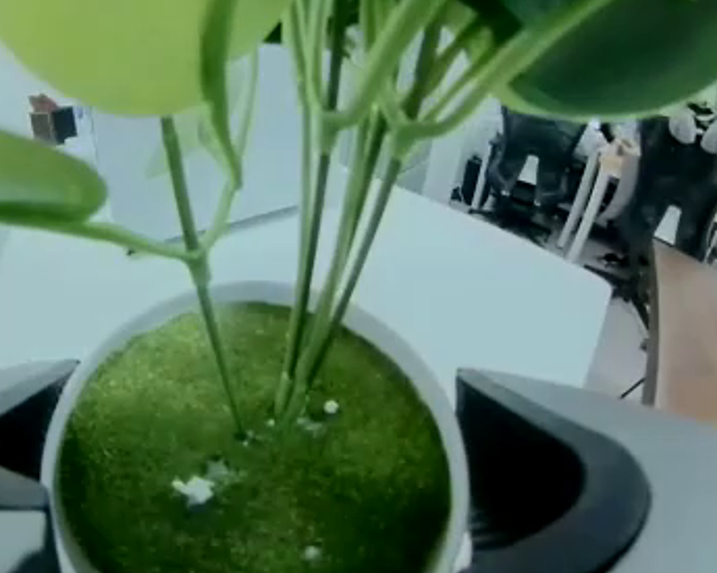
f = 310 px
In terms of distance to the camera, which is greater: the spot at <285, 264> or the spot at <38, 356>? spot at <285, 264>
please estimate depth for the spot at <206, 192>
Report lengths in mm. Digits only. 279
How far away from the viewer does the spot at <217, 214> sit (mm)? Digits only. 297
